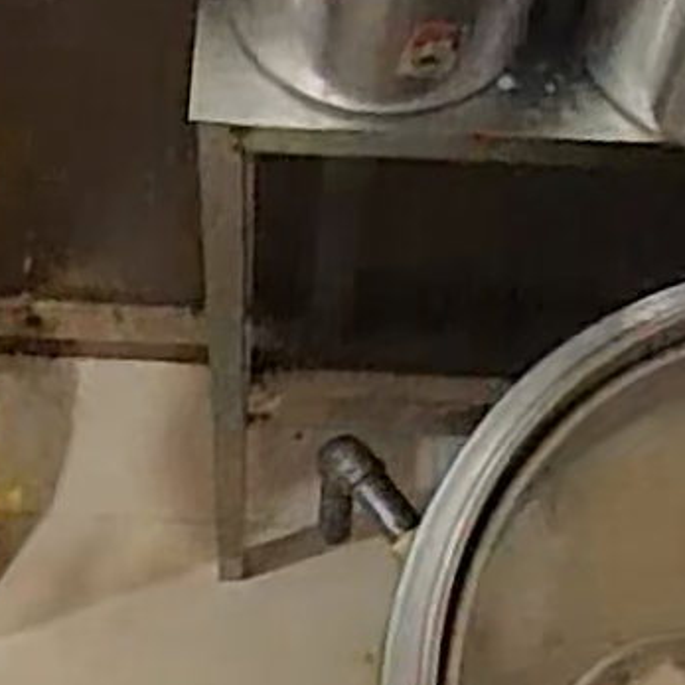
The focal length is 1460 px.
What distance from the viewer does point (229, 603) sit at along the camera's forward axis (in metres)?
1.545

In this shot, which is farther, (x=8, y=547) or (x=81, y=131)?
(x=8, y=547)

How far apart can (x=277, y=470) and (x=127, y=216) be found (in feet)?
1.041

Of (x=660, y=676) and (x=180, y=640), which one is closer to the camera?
(x=660, y=676)

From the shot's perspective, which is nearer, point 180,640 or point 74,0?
point 74,0

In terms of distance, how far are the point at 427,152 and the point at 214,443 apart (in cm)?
84.3

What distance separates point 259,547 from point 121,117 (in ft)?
1.580

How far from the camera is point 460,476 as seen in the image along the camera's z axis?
72.0 cm

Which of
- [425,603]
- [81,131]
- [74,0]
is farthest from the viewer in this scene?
[81,131]

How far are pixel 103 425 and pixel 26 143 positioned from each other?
35.8 centimetres

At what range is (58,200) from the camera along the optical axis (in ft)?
4.887

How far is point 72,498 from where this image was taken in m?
1.589

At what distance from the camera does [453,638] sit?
0.717 metres

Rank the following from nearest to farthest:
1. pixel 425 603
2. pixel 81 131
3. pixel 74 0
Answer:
pixel 425 603 → pixel 74 0 → pixel 81 131

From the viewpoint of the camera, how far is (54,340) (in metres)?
1.629

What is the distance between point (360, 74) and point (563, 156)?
4.98 inches

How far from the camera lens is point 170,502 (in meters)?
1.594

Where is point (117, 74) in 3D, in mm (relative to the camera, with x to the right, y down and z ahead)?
(-210, -250, 1346)

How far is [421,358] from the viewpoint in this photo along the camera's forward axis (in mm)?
1587

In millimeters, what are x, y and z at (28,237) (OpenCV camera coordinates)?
(-331, -111, 1533)

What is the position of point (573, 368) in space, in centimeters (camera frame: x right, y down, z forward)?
(11.6, 1.3, 73.6)

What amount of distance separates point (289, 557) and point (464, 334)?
301mm

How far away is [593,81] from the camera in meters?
0.833
